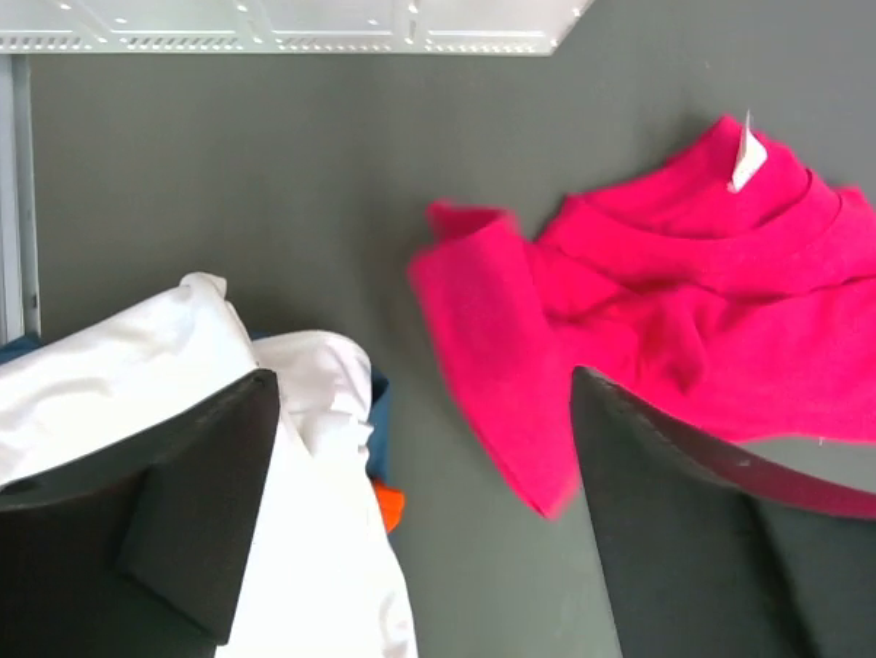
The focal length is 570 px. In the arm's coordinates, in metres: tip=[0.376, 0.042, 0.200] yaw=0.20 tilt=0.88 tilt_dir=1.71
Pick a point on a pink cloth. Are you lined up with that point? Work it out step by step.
Pink cloth: at (722, 304)
Going straight down, the gripper lands at: (401, 344)
Gap right in the image ≈ 0.172 m
Gap up in the image ≈ 0.022 m
Image right, in the arm's axes = (cos(yaw), sin(yaw)) = (cos(0.20), sin(0.20)) = (0.980, 0.199)
Image up, in the arm's axes = (-sin(yaw), cos(yaw)) = (-0.199, 0.980)
Move = gap right × image right + gap up × image up = 0.172 × (0.980, 0.199) + 0.022 × (-0.199, 0.980) = (0.164, 0.056) m
New position = tip + move = (0.376, 0.042) + (0.164, 0.056) = (0.540, 0.098) m
Distance to move = √(0.164² + 0.056²) = 0.173 m
Lined up (within 0.02 m)? 0.173 ≥ 0.02, so no
